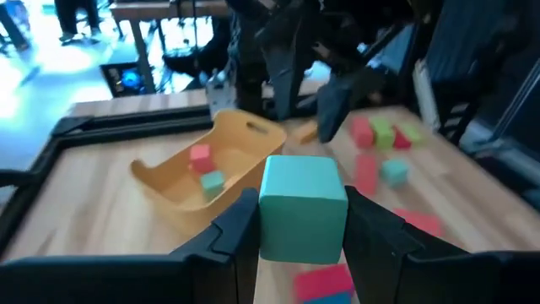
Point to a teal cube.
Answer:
(303, 208)

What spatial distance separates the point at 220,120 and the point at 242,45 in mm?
136

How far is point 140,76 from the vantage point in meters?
1.76

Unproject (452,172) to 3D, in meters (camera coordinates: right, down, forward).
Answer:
(0.310, 0.031, 0.466)

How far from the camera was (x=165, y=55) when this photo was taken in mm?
1646

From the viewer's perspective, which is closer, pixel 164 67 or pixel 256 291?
pixel 256 291

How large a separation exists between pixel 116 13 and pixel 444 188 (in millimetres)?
1660

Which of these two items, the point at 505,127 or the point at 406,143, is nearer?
the point at 406,143

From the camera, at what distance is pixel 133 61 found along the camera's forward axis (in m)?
1.72

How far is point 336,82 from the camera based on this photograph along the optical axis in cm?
25.3

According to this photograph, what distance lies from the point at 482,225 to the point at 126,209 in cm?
50.9

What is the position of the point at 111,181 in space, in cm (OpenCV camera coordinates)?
(-26.1, 4.2, 44.0)

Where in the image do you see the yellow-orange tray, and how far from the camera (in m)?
(190, 170), 0.429 m

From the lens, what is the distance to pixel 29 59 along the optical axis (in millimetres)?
3089

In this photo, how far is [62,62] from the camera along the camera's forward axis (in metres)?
3.05

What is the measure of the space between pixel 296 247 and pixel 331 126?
0.14 meters

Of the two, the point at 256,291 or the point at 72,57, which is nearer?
the point at 256,291

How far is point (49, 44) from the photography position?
3.43m

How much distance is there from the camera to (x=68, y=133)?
0.51 metres
